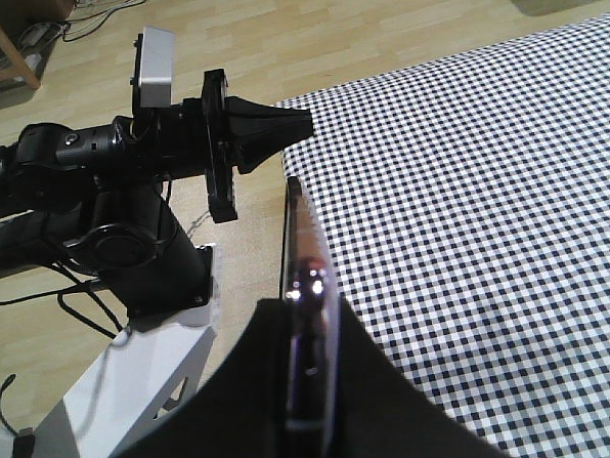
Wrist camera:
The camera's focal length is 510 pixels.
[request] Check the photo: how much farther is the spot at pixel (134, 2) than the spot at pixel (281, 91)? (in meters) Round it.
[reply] approximately 0.8 metres
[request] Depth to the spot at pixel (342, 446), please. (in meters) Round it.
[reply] approximately 0.1 metres
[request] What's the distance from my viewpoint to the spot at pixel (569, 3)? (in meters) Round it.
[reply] approximately 2.2 metres
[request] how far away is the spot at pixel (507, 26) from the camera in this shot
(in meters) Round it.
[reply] approximately 2.2 metres
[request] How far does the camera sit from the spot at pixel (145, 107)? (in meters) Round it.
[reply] approximately 0.4 metres
